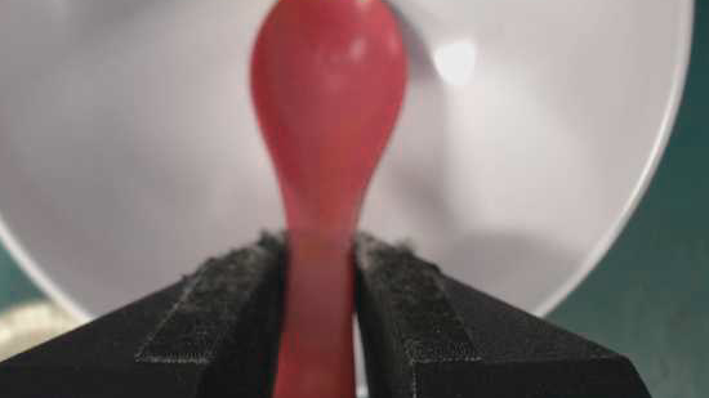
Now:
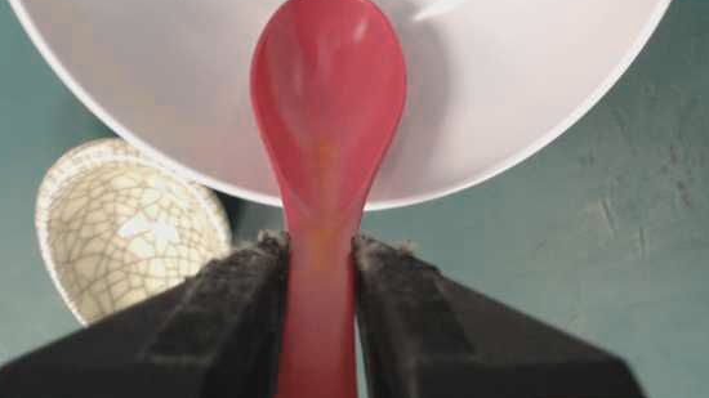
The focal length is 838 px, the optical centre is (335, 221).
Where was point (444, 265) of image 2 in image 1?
out of view
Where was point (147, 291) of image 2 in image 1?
out of view
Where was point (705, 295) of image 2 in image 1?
out of view
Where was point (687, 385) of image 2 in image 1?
out of view
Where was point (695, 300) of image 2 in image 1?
out of view
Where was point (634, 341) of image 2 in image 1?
out of view
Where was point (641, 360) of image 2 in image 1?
out of view
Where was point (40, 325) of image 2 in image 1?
out of view
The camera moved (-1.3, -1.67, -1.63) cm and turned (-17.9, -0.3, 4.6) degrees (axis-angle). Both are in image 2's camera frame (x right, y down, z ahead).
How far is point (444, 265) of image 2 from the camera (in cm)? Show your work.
Match in image 1: out of view, so can't triangulate
Depth ≈ 29.3 cm
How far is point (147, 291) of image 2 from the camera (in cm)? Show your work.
Match in image 1: out of view, so can't triangulate
Depth ≈ 30.1 cm
